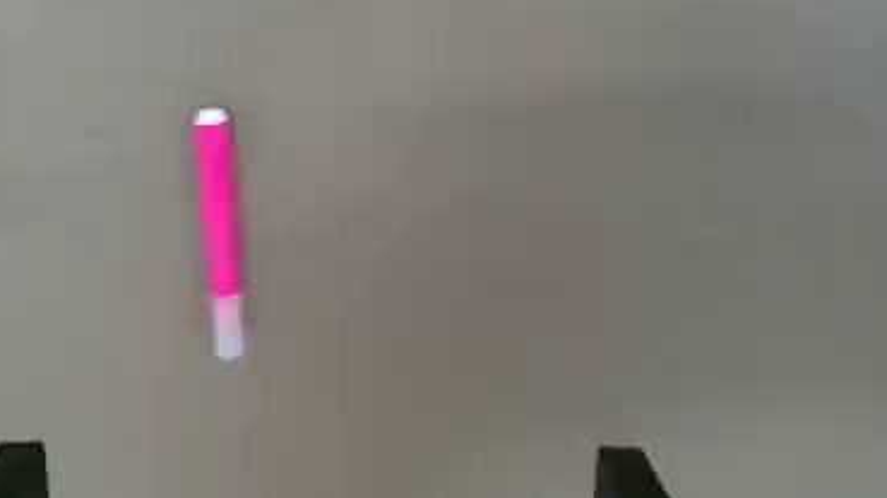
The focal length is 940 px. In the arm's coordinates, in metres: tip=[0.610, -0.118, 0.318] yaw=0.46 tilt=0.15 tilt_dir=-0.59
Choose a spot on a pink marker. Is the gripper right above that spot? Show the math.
Pink marker: pixel (210, 126)
Where the gripper would land: (322, 97)
Error right in the picture ~ -0.055 m
Error up in the picture ~ -0.012 m
Picture right, in the arm's axes = (cos(yaw), sin(yaw)) = (cos(0.46), sin(0.46)) = (0.896, 0.444)
Picture up, in the arm's axes = (-sin(yaw), cos(yaw)) = (-0.444, 0.896)
Move = error right * picture right + error up * picture up = -0.055 * (0.896, 0.444) + (-0.012) * (-0.444, 0.896) = (-0.044, -0.035) m
New position = tip + move = (0.610, -0.118) + (-0.044, -0.035) = (0.566, -0.153) m
Length of the move = sqrt((-0.044)**2 + (-0.035)**2) = 0.056 m
Lined up (within 0.02 m)? 0.056 >= 0.02, so no
